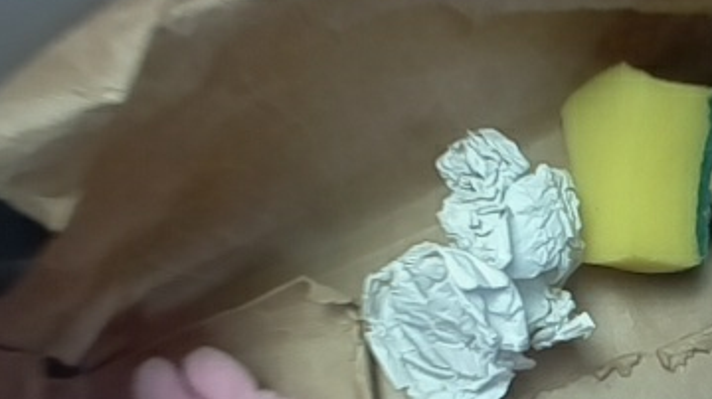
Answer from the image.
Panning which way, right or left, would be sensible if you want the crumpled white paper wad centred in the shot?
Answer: Right
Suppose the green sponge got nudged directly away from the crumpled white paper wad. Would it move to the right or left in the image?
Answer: Right
